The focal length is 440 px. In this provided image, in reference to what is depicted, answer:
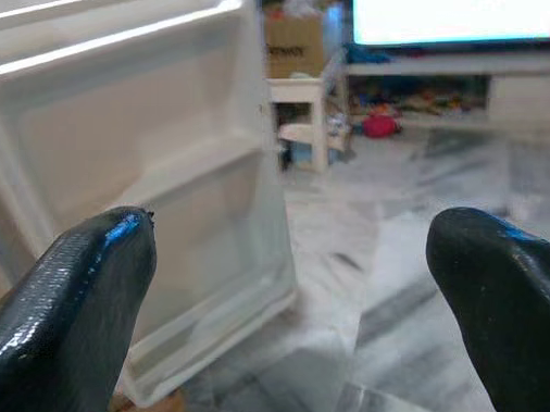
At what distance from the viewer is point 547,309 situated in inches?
2.67

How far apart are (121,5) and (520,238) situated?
22.73 inches

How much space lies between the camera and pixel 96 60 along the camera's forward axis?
54.0cm

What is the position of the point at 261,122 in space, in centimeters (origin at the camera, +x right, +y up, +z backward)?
(-2.3, 13.6, -71.4)

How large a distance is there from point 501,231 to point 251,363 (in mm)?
1083

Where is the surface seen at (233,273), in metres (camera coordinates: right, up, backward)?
(-0.082, -0.130, -0.853)

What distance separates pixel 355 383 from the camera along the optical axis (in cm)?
101.7

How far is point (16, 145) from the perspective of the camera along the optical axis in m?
0.507

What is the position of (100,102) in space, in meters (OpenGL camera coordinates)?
(-0.228, 0.135, -0.568)

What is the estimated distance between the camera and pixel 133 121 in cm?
61.2

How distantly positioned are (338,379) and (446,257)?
1018 millimetres

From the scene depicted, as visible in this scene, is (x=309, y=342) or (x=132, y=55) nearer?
(x=132, y=55)

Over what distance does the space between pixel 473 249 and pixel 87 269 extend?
0.071 m

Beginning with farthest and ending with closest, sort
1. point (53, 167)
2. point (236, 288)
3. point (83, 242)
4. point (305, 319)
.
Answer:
point (305, 319), point (236, 288), point (53, 167), point (83, 242)

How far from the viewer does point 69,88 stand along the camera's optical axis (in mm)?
530

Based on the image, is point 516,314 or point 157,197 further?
point 157,197

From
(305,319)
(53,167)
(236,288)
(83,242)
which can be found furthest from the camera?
(305,319)

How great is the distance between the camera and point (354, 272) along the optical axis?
52.10 inches

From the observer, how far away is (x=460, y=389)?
980mm

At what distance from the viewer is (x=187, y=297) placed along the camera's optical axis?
0.793m

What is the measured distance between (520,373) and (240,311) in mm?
795

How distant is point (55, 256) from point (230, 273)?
2.587ft

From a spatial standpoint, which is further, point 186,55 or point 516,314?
point 186,55
